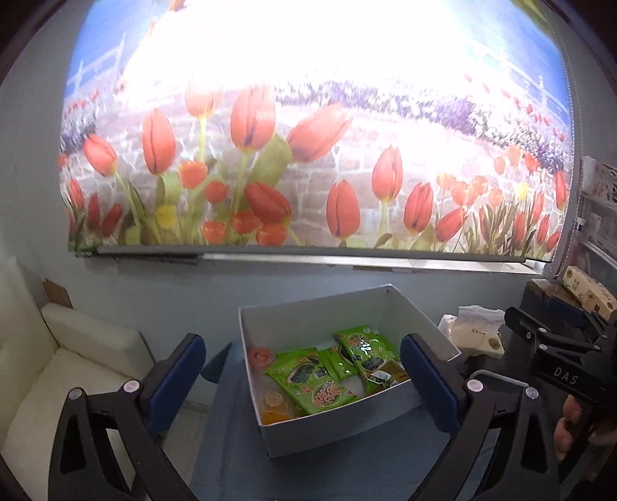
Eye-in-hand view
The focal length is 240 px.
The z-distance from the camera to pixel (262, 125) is 13 inches.
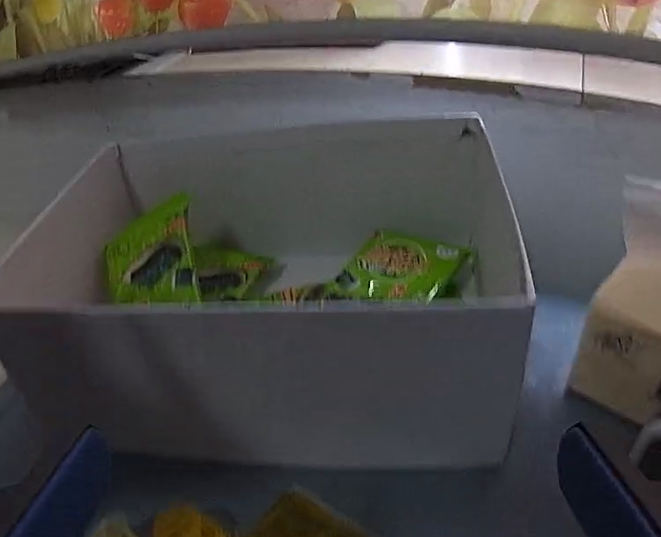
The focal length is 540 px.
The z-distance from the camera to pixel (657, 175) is 15 inches.
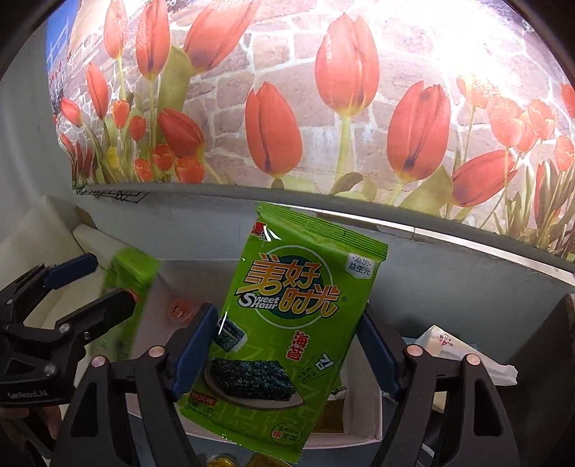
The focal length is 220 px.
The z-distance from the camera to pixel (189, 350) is 3 inches.
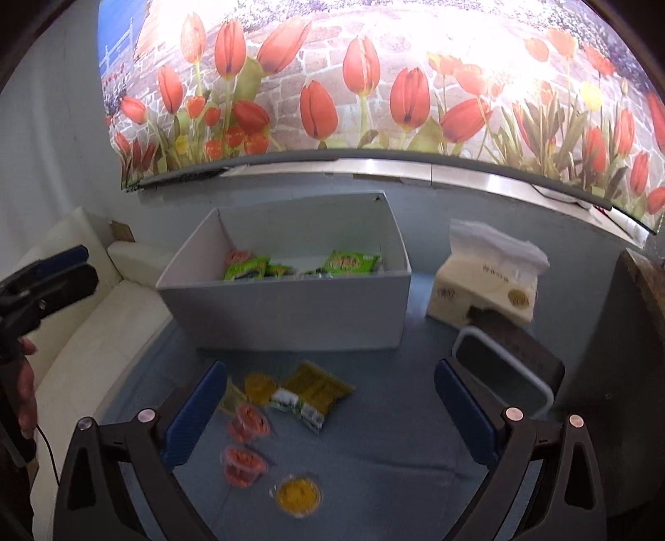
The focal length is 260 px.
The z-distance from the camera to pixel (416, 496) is 7 inches.
